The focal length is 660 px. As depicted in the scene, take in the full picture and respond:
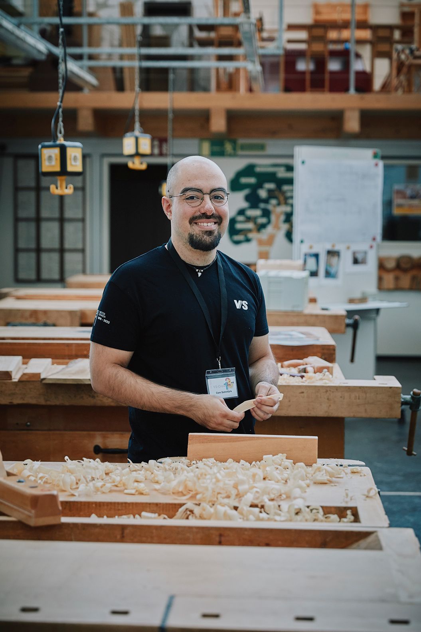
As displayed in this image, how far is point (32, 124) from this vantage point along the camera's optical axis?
8695mm

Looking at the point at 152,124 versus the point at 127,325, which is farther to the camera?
the point at 152,124

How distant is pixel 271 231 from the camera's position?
8867mm

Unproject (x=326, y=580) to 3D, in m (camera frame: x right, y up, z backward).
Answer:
(0.18, -0.41, -1.04)

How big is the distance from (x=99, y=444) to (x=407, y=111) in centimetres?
651

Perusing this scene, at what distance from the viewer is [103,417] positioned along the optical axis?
289 centimetres

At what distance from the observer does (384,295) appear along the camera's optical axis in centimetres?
894

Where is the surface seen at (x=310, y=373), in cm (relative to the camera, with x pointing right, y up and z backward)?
(45, -26, -298)

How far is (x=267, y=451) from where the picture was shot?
5.60 feet

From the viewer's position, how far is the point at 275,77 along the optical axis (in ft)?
28.9

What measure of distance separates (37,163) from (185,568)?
8.55 m

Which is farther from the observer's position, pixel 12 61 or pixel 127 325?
pixel 12 61

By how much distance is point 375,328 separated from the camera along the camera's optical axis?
6.02 metres

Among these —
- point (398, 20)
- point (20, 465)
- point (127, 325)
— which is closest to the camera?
point (20, 465)

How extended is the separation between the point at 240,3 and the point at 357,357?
681cm

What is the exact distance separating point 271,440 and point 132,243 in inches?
299

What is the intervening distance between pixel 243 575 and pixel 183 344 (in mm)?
1052

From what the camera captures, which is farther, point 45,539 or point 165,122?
point 165,122

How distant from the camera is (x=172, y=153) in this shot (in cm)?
883

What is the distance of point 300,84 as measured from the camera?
857 cm

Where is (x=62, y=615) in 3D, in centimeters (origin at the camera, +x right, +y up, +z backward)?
(-21, -42, -94)

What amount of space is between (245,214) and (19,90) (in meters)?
3.29

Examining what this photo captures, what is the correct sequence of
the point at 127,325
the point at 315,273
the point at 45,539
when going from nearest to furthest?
the point at 45,539 → the point at 127,325 → the point at 315,273
